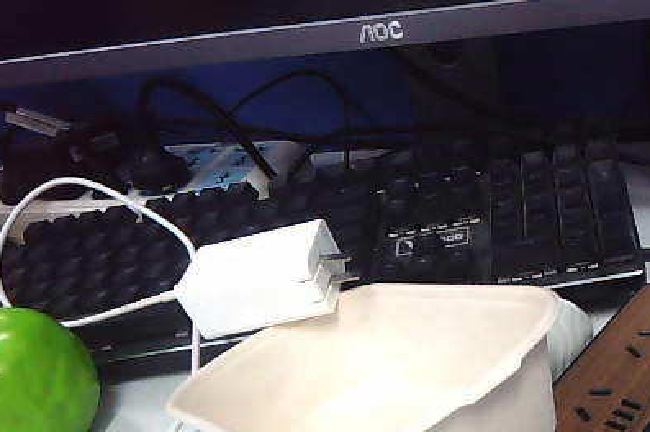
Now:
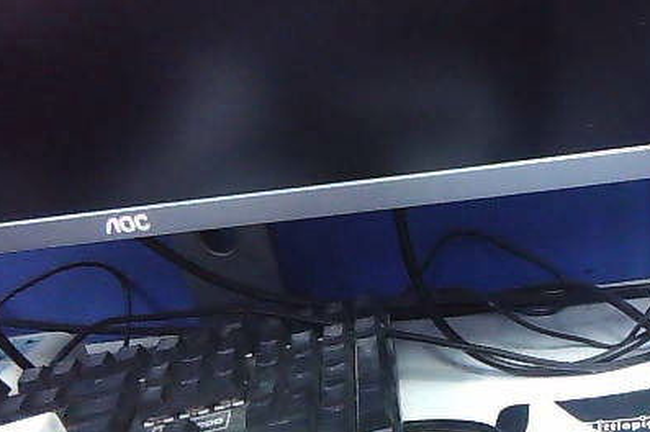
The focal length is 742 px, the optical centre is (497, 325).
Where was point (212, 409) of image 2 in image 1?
[450, 225]
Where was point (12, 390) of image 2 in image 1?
[260, 194]
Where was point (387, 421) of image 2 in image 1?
[629, 247]
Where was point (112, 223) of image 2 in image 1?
[365, 30]
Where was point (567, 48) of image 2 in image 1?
out of view
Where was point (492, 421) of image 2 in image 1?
out of view
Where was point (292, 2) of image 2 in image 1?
out of view
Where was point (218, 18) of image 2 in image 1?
out of view
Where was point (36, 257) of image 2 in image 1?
[263, 65]
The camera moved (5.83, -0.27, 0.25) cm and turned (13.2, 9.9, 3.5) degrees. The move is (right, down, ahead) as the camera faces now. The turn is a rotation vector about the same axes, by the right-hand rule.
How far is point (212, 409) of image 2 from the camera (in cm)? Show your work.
Same point in image 1: (450, 225)
Lens distortion: small
Without the rotation = (450, 225) rotated by (-13.2, -9.9, -3.5) degrees = (318, 404)
Shift in x = 318 - 212 = 106 px
Pixels from centre = 318 - 497 = -179 px
Depth = (focal length * move right - pixels from centre * move ahead) / shift = (742 * 5.83 - (-179) * 0.25) / 106 = (4325.86 - (-44.75)) / 106 = 4370.61 / 106 = 41.2 cm
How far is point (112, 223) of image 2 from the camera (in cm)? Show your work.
Same point in image 1: (365, 30)
Lens distortion: small
Without the rotation = (365, 30) rotated by (-13.2, -9.9, -3.5) degrees = (227, 218)
Shift in x = 227 - 112 = 115 px
Pixels from centre = 227 - 497 = -270 px
Depth = (focal length * move right - pixels from centre * move ahead) / shift = (742 * 5.83 - (-270) * 0.25) / 115 = (4325.86 - (-67.5)) / 115 = 4393.36 / 115 = 38.2 cm
